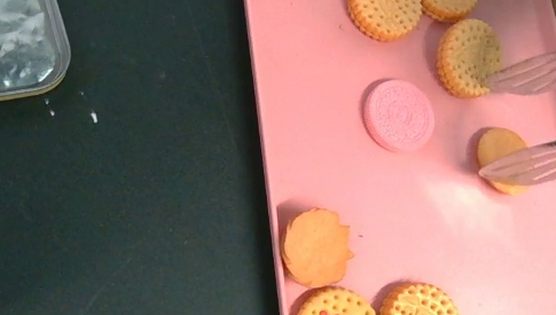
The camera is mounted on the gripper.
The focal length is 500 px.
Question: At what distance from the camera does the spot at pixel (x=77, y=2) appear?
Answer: 27.0 cm

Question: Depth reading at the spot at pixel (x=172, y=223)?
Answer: 25.3 cm

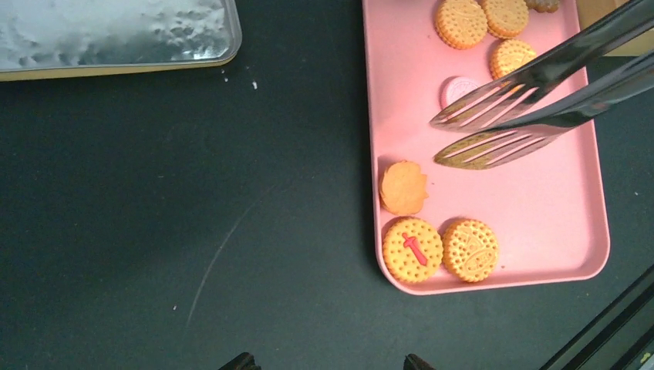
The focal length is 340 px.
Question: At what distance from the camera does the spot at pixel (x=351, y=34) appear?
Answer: 27.1 cm

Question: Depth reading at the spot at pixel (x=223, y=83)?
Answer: 24.1 cm

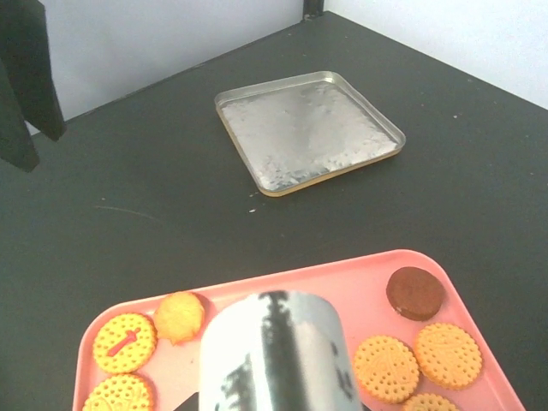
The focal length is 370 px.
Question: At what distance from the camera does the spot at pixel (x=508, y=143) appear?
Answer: 44.9 cm

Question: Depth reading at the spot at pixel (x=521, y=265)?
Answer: 34.1 cm

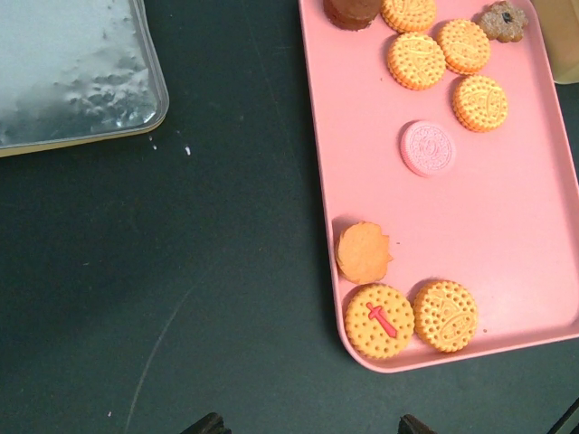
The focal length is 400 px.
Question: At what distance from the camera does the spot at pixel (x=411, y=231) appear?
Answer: 28.1 cm

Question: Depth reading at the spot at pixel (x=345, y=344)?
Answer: 24.6 cm

